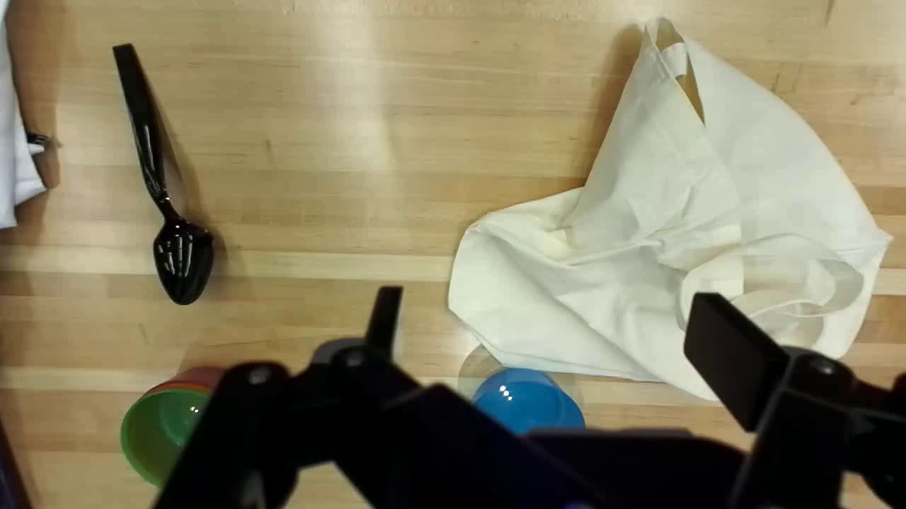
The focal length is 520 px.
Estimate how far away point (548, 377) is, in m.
0.534
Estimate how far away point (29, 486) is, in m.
0.584
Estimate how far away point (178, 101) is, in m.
0.451
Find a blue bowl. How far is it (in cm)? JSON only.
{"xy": [517, 396], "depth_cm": 51.5}
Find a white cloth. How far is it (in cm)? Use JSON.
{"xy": [715, 207], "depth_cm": 40.4}
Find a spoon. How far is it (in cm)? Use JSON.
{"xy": [184, 241], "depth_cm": 46.0}
